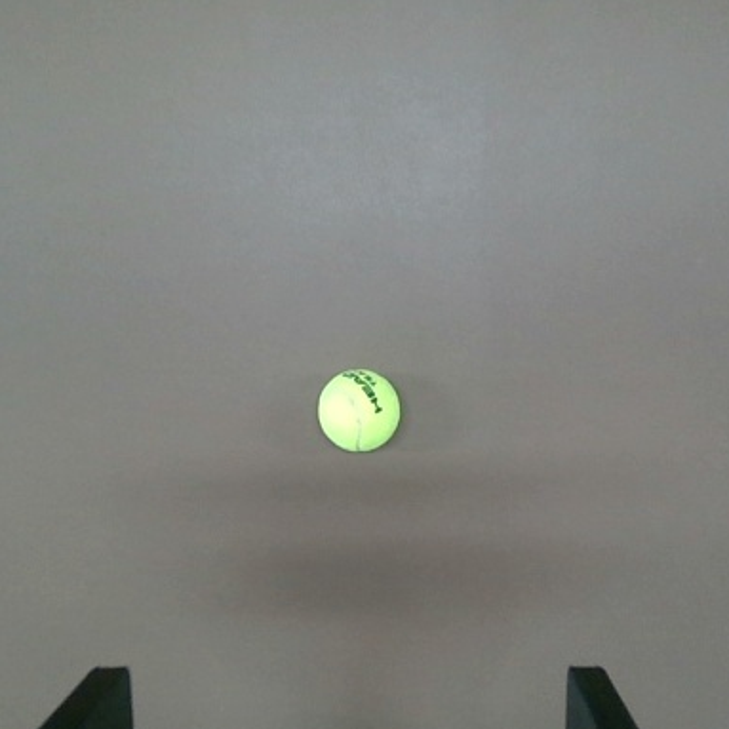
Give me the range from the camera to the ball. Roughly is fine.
579 mm
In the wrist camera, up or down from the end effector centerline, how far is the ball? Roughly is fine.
up: 24 mm
